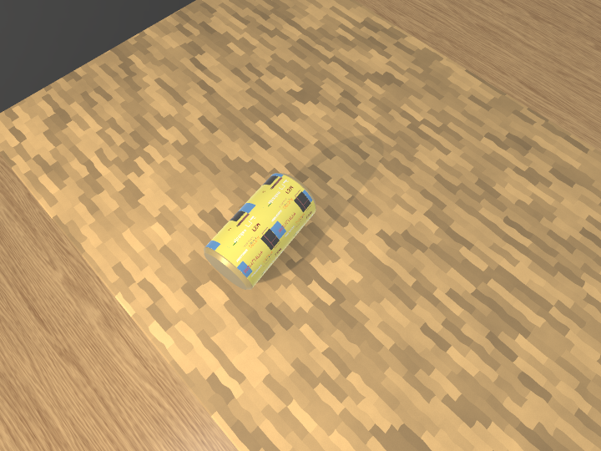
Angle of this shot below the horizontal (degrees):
63°
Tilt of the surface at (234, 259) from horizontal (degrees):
19°
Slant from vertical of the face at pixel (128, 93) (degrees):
90°
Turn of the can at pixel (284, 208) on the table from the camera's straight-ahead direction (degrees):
37°
